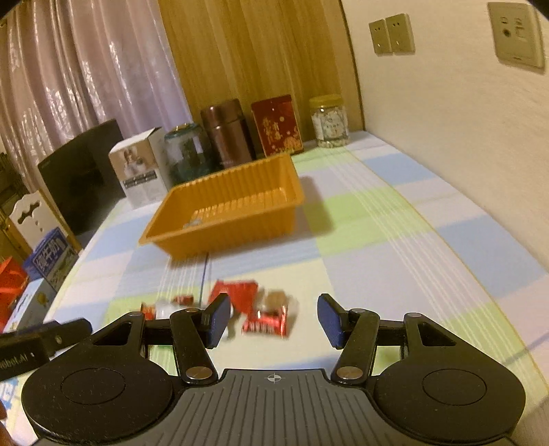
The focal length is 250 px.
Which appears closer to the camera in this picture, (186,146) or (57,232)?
(186,146)

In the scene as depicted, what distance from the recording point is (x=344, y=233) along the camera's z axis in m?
0.372

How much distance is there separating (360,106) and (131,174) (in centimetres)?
69.9

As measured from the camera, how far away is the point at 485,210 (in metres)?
0.325

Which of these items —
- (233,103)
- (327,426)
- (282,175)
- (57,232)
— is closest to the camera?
(327,426)

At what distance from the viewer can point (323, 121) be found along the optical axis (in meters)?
0.623

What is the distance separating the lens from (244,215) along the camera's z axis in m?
0.356

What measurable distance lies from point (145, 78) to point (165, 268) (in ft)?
4.707

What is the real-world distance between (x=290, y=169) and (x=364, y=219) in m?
0.153

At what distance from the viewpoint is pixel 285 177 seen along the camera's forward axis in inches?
19.42

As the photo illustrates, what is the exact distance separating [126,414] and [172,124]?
1674 millimetres

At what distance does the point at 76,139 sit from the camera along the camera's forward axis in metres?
0.670

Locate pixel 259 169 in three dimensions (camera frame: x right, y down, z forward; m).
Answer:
(-0.032, -0.138, 0.514)

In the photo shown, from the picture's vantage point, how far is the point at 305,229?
1.323 ft

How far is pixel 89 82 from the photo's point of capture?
110.0 cm

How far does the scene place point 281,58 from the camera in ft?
1.941

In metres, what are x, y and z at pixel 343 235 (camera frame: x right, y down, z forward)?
(0.101, -0.003, 0.368)

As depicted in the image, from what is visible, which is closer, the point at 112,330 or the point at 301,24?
the point at 112,330

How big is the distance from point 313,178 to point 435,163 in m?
0.270

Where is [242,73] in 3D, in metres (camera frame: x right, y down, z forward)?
(-0.091, -0.455, 0.606)

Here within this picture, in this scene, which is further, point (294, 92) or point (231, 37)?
point (294, 92)

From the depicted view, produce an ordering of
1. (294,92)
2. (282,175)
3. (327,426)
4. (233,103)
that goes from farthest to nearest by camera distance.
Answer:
1. (294,92)
2. (233,103)
3. (282,175)
4. (327,426)

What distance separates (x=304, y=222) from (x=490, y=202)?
32.5cm
